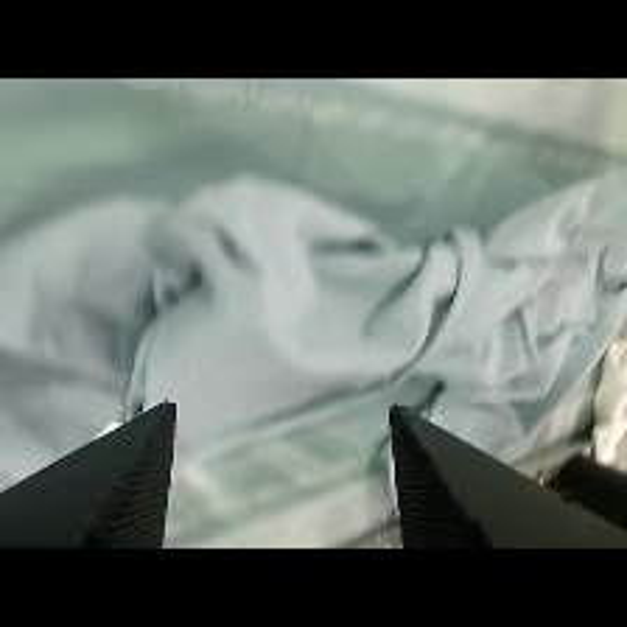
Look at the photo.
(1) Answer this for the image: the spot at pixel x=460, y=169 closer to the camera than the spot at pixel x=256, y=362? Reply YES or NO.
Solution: NO
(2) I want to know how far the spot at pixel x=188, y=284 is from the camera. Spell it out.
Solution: twelve inches
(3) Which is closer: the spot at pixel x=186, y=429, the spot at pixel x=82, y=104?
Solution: the spot at pixel x=82, y=104
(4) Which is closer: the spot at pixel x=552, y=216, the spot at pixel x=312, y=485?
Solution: the spot at pixel x=312, y=485
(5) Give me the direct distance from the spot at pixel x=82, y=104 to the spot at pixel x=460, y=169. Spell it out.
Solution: ten inches
